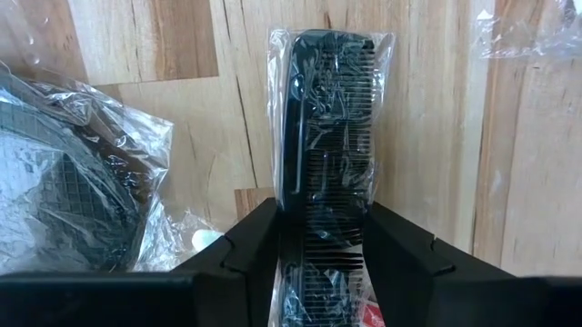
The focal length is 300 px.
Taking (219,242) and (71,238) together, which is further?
(71,238)

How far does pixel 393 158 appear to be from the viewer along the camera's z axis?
9.2cm

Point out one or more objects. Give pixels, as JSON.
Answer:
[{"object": "clear wrapper", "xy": [326, 173]}]

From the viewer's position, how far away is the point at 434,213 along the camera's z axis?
98mm

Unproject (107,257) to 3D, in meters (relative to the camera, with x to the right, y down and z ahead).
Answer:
(-0.061, 0.030, 0.096)

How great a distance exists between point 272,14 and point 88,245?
0.296ft

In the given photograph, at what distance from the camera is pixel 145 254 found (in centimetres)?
9.9

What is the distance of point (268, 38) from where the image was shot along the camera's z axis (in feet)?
0.266

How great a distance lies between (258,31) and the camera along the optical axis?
0.264 feet

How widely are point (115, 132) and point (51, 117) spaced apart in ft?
0.055

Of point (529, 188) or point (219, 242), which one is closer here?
point (219, 242)

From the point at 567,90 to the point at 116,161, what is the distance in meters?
0.135

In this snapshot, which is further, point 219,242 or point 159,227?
point 159,227

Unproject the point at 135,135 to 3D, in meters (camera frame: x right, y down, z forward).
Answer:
(-0.047, -0.009, 0.087)

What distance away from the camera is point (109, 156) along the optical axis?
0.288 ft

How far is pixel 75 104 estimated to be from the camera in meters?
0.084

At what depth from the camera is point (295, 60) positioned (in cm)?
7.7

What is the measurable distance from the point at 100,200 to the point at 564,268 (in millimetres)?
160
